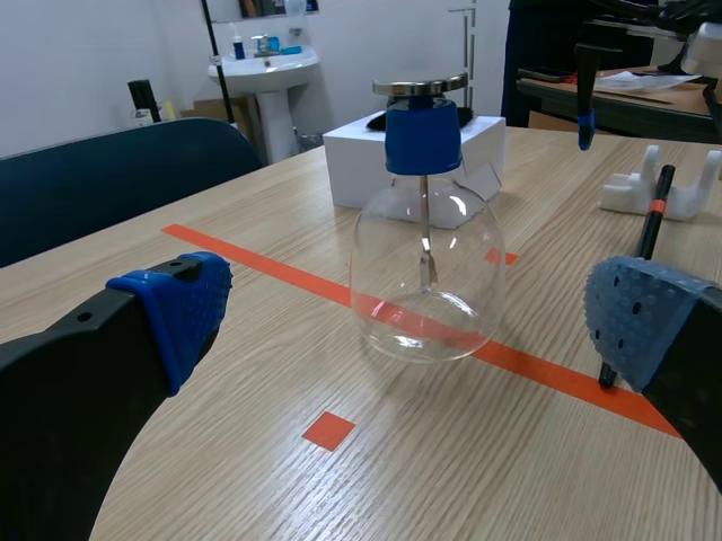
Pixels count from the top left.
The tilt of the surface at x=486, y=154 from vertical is 0°.
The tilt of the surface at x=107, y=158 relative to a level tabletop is 59°.
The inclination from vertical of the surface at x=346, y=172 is 2°.
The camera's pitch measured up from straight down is 60°.
